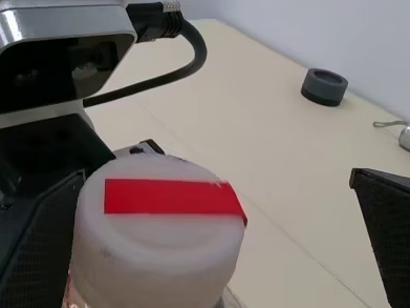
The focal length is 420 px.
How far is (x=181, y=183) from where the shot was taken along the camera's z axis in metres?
0.104

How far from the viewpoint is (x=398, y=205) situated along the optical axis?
0.086m

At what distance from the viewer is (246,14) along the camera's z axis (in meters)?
0.808

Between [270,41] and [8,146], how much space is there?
0.706 metres

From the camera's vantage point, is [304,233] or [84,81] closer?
[84,81]

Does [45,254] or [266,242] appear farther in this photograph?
[266,242]

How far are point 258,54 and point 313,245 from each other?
0.469 metres

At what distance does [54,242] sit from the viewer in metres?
0.078

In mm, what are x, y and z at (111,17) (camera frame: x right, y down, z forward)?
(-26, -38, 113)

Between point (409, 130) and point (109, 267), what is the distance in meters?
0.543

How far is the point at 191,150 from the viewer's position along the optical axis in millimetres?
437

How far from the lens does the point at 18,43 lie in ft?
0.318

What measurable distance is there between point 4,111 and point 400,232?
0.118 meters

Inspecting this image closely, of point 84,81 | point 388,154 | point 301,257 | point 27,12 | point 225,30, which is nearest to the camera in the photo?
point 27,12

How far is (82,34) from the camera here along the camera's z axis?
0.347 feet

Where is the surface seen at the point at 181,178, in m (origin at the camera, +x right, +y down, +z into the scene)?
(-0.006, 0.006, 0.105)

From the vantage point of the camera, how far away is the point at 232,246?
0.096 m
